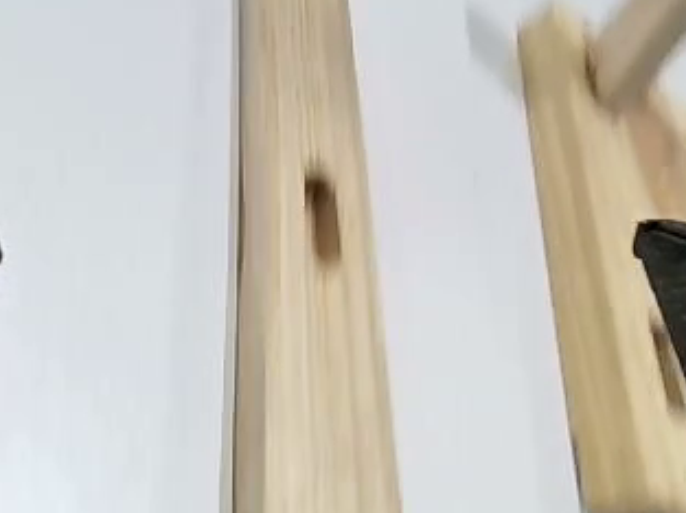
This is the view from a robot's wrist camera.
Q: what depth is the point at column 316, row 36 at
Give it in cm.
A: 21.7 centimeters
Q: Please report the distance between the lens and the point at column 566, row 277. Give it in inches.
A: 9.6 inches
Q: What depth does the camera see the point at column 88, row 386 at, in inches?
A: 5.5 inches
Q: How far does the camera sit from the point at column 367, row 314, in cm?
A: 17.7 centimeters
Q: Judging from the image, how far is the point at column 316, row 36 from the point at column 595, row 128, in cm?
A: 13.8 centimeters
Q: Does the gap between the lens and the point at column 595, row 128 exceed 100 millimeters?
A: yes
